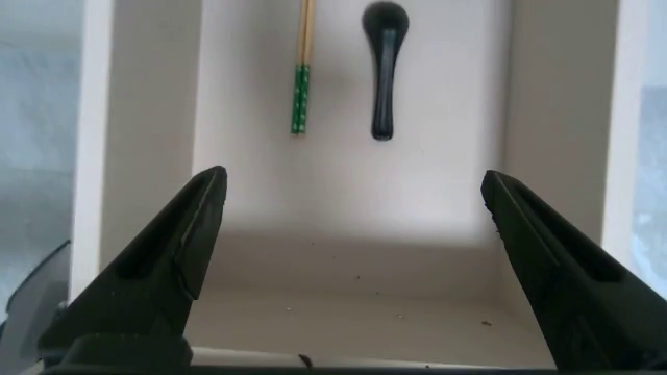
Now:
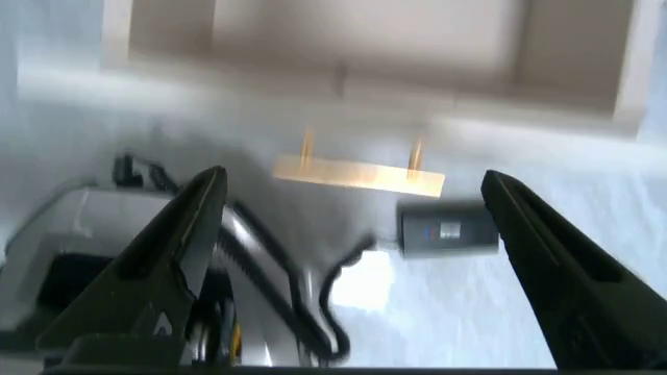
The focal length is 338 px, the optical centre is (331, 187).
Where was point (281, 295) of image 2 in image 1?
out of view
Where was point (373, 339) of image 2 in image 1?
out of view
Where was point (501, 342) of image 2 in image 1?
out of view
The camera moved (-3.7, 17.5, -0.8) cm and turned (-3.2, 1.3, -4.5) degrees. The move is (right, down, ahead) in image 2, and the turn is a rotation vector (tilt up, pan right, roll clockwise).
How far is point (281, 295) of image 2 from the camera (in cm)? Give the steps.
Match in image 1: out of view, so can't triangulate
Estimated depth: about 48.7 cm
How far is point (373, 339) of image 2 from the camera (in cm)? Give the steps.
Match in image 1: out of view, so can't triangulate
Estimated depth: about 77.6 cm
